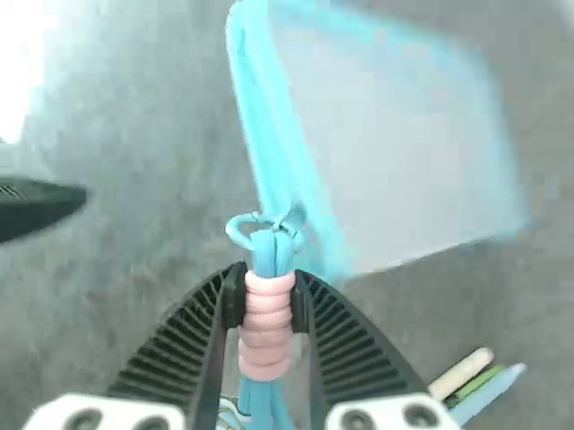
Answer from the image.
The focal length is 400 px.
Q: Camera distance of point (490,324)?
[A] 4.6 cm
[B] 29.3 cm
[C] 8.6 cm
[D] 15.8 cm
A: B
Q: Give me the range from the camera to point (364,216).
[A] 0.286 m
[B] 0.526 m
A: A
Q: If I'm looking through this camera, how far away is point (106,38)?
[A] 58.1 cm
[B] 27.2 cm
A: B
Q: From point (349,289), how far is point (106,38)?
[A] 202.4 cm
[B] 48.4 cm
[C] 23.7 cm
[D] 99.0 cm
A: C
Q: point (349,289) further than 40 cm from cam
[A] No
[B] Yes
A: A
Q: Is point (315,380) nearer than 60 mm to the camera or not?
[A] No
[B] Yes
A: A
